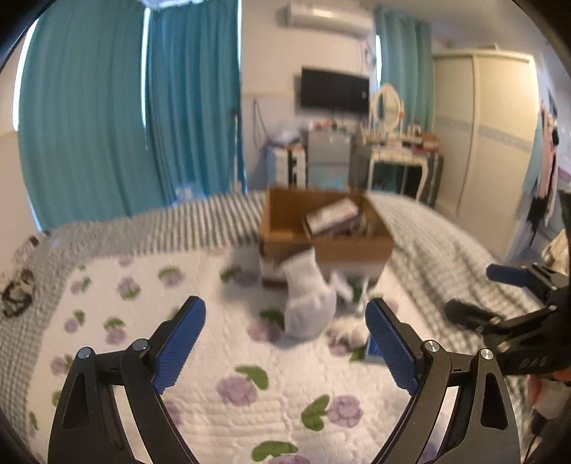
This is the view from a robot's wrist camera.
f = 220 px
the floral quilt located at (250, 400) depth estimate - 206 mm.
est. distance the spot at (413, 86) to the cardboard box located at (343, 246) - 2592 mm.
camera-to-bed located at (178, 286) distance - 365 mm.
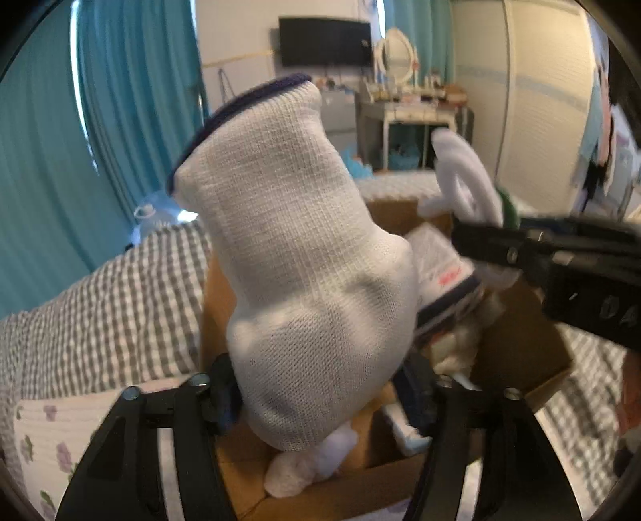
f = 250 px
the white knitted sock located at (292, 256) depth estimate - 65 mm.
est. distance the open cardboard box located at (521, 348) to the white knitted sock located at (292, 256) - 169 mm.
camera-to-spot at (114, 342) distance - 222 mm.
